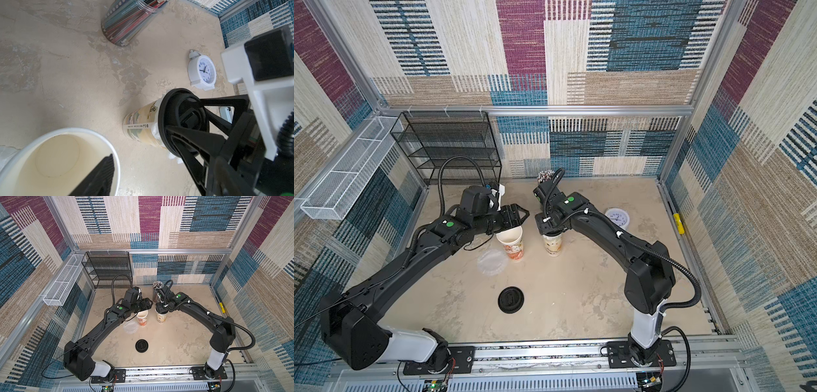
Could you work out how far sideways the hand must move to line up with the black lid seen at <173, 109> in cm? Number only. Count right as positive. Answer: 1.1
Forward distance along the gripper's axis, fingertips to the black lid seen at <173, 109> in cm? Number only. Answer: 9.7
